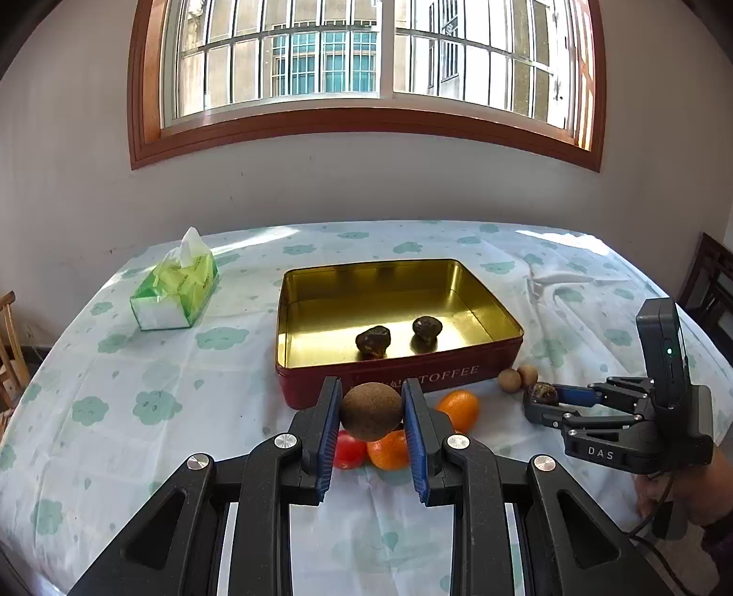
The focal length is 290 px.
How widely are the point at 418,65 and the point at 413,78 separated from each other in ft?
0.188

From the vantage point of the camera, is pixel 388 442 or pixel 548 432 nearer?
pixel 388 442

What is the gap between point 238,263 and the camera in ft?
1.636

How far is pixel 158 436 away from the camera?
0.646 ft

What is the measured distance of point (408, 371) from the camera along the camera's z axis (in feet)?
0.782

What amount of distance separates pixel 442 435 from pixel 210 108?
41.08 inches

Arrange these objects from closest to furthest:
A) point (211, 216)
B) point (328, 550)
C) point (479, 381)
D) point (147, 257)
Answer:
point (328, 550), point (479, 381), point (147, 257), point (211, 216)

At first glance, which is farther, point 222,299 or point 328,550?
point 222,299

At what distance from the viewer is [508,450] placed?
0.652 feet

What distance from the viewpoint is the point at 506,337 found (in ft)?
0.951

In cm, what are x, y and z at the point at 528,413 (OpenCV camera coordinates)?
(14.7, 10.4, 22.0)

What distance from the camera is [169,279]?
32.6 centimetres

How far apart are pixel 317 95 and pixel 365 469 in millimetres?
897

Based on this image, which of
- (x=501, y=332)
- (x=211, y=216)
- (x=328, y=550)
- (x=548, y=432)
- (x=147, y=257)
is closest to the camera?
(x=328, y=550)

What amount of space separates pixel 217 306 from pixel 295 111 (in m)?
0.535

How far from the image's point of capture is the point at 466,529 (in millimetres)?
46

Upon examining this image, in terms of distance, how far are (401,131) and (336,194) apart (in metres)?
0.243

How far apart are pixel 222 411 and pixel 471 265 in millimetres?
450

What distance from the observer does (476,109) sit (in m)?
0.727

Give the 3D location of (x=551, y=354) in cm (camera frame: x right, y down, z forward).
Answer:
(22.3, 6.6, 29.5)

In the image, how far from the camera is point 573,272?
1.574 feet

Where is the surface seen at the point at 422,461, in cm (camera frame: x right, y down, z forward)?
(1.6, 4.6, 7.3)

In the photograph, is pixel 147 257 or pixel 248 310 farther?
pixel 147 257
